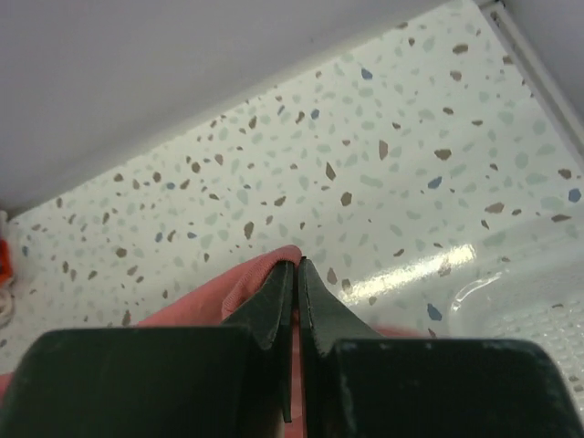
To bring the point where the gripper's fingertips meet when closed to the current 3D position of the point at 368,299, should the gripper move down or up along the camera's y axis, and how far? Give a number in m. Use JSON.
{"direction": "down", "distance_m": 0.072}

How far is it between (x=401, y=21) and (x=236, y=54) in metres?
0.239

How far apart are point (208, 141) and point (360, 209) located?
0.857ft

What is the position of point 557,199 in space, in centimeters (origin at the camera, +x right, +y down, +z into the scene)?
(28.8, -2.8, 39.5)

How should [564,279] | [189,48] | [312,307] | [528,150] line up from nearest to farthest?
[312,307] < [564,279] < [528,150] < [189,48]

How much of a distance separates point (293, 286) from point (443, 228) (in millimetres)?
357

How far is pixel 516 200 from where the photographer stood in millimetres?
407

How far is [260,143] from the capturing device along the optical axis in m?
0.524

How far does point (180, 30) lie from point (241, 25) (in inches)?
3.06

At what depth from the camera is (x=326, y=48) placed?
528 millimetres

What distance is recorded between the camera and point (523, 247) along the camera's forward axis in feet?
1.295

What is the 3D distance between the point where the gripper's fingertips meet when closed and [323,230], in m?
0.319

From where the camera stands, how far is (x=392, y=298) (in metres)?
0.424

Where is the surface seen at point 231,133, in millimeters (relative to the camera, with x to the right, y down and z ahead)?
(-103, -138, 543)

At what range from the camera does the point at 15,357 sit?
22.51 inches

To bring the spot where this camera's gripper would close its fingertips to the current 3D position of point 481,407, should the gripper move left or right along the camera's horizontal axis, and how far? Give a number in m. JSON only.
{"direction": "right", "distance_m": 0.017}

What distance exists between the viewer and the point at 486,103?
0.442 metres

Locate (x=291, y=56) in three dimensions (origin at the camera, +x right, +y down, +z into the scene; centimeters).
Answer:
(-1.2, -25.2, 53.4)

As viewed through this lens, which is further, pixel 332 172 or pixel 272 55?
pixel 272 55

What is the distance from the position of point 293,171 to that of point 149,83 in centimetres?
24.1

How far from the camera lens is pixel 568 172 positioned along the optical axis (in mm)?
398

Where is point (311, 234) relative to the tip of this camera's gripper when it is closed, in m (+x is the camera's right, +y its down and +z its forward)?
(0.017, -0.004, 0.321)

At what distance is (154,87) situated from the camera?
515 mm

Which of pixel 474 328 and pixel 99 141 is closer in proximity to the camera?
pixel 474 328

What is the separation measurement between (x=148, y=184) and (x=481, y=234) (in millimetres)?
483

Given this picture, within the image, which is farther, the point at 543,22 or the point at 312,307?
the point at 543,22

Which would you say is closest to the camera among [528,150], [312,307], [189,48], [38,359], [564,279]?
[38,359]
